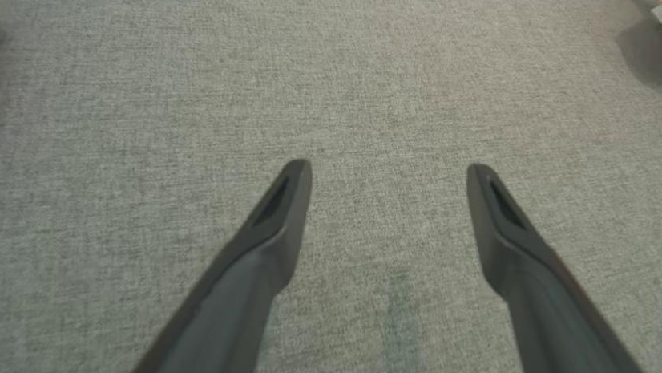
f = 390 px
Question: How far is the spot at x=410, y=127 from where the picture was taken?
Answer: 163 millimeters

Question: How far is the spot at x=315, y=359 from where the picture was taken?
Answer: 119 millimeters

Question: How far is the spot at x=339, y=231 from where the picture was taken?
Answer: 137 millimeters

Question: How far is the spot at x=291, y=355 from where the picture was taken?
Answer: 119 millimeters

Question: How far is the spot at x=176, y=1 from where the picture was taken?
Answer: 177 millimeters

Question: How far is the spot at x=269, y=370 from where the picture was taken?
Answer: 116 millimeters

